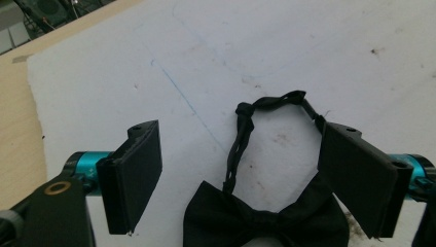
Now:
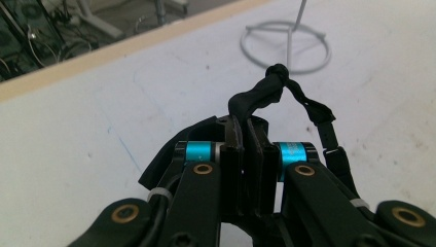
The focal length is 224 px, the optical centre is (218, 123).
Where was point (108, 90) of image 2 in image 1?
[148, 25]
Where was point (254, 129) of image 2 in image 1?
on the gripper
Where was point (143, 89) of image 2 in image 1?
[183, 21]
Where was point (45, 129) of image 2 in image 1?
[94, 64]
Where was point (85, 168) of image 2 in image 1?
[133, 97]
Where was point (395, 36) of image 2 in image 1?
out of view
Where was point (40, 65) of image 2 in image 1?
hidden
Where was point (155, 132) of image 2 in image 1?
[198, 62]
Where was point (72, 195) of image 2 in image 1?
[123, 120]
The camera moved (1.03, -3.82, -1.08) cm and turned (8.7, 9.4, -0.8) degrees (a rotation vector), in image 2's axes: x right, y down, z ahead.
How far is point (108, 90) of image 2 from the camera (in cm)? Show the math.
Match in image 1: (148, 25)
Lens distortion: small
Corrected for the turn = (148, 25) rotated by (-8.7, -9.4, 0.8) degrees = (111, 57)
Parallax in y = 57 - 90 = -33 px
Pixels from centre = 57 - 123 = -66 px
Depth = (focal length × move down - pixels from centre × move ahead) / parallax = (224 × (-3.82) - (-66) × (-1.08)) / (-33) = (-855.68 - 71.28) / (-33) = -926.96 / (-33) = 28.1 cm
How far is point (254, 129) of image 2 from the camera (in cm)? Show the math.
Match in image 1: it moves with the camera, so can't triangulate
Estimated depth ≈ 9.2 cm
